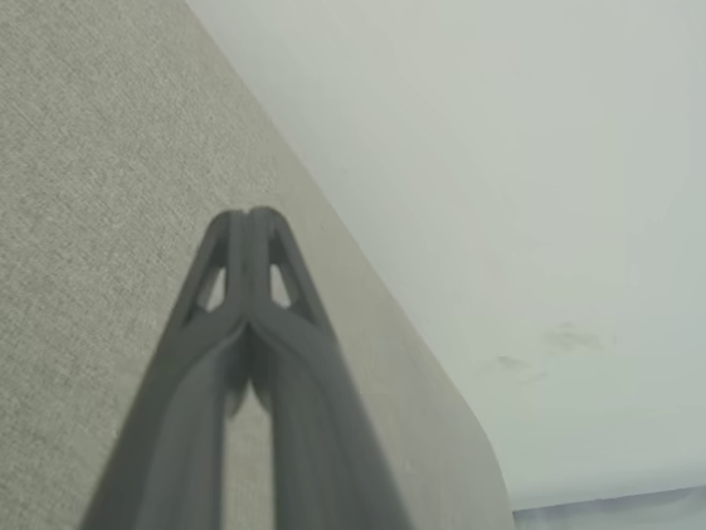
- camera to the spot at pixel x=702, y=475 distance pls
Roughly is fine.
- 123 centimetres.
- camera to the spot at pixel x=452, y=34 distance pls
Roughly is fine.
- 59 centimetres.
- camera to the spot at pixel x=571, y=353 distance pls
Roughly is fine.
- 96 centimetres.
- camera to the spot at pixel x=141, y=336 distance pls
Roughly is fine.
- 23 centimetres.
